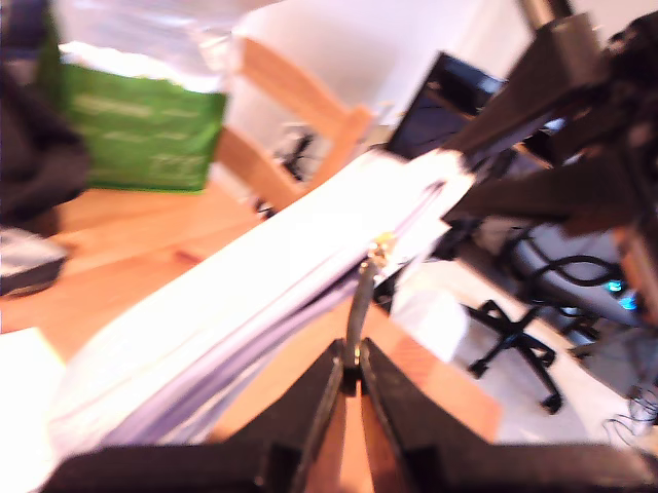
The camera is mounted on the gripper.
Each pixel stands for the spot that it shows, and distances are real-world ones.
[request] What is the direct line distance between the point at (281, 387) and the point at (423, 308)?
[reply] 152.3 centimetres.
[request] What distance is the point at (281, 387) from the camera at?
[reply] 39.0 centimetres.
[request] Estimate how far the point at (527, 396) lies from the point at (1, 258) in the physical scene.
[reply] 220.7 centimetres.
[request] distance camera the point at (1, 258)
[reply] 34.2 centimetres.
[request] Please report the distance between the lens and the point at (39, 427).
[reply] 27.6 centimetres.
[request] Is the point at (527, 396) further back in the scene than the point at (102, 305)? True or false?
[reply] True.
[request] For this image, determine the depth of the point at (423, 308).
[reply] 185.7 centimetres.
